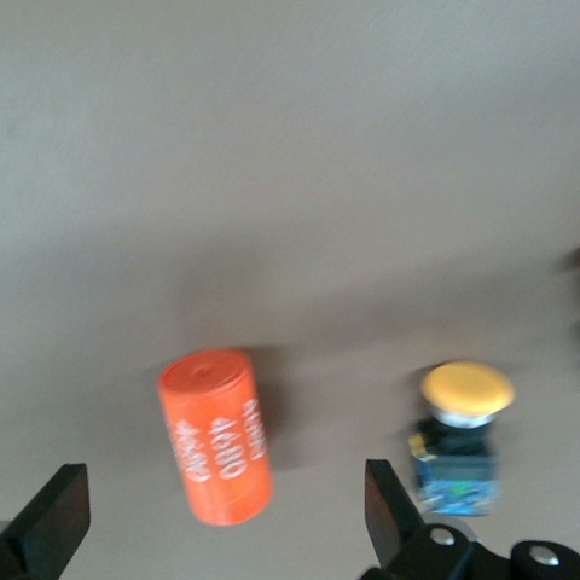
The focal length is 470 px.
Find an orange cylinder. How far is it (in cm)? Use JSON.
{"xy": [208, 393], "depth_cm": 21.4}
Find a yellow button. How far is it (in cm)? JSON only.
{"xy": [463, 387], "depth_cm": 22.9}
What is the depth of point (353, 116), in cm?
20.7
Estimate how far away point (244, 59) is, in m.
0.20
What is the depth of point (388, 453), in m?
0.27
